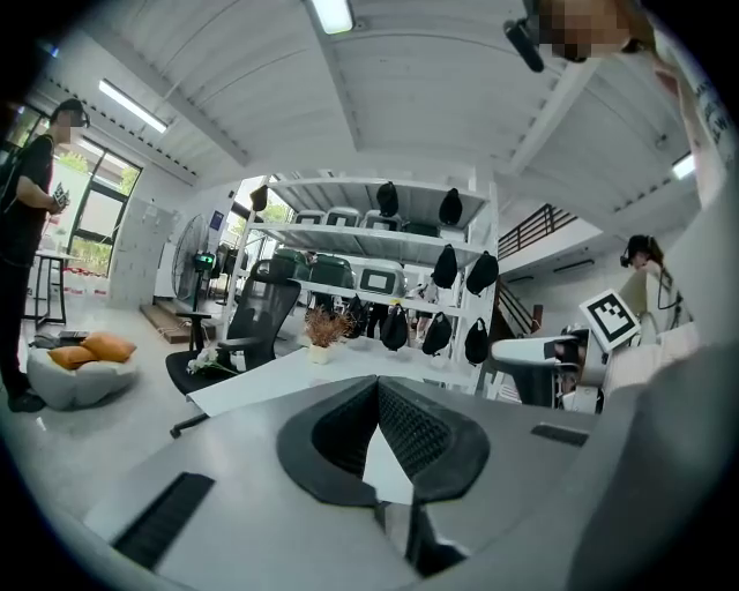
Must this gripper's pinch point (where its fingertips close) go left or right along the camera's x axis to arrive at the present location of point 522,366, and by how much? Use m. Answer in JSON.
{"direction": "right", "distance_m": 0.175}

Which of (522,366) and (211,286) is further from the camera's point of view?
(211,286)

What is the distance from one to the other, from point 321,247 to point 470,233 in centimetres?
153.5

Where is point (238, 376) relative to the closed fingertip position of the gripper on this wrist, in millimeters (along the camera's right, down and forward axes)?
(-440, 209, 342)

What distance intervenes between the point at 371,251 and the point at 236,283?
1.26m

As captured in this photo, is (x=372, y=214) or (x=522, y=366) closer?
(x=522, y=366)

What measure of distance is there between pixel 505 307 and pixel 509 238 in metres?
2.37

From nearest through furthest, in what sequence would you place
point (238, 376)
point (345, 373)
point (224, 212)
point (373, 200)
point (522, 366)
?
point (522, 366), point (238, 376), point (345, 373), point (373, 200), point (224, 212)

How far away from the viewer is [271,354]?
0.92 metres

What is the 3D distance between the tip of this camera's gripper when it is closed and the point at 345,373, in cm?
68.0

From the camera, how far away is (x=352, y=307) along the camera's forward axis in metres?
1.05

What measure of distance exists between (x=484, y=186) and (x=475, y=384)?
6.073ft

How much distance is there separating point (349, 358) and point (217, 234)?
16.608 ft

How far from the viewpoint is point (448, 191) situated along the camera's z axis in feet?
3.49

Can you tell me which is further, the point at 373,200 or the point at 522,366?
the point at 373,200

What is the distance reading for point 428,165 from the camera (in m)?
1.71

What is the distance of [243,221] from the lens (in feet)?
14.06

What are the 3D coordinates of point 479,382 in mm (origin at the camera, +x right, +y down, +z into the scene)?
(821, 667, 1131)

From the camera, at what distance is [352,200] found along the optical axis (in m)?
1.49

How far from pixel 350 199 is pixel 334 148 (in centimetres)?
110.8

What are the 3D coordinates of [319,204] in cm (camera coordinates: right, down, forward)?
(-55.8, -95.8, 166.9)

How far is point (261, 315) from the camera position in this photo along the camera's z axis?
1.02m

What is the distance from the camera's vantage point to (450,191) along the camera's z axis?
3.256ft

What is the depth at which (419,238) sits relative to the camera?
1.07 m

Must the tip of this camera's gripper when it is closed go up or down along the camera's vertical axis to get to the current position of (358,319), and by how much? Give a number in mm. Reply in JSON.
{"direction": "down", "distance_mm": 88}

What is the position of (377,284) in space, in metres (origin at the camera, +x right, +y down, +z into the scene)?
(0.031, -0.076, 1.164)

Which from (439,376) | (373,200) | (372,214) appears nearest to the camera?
(439,376)
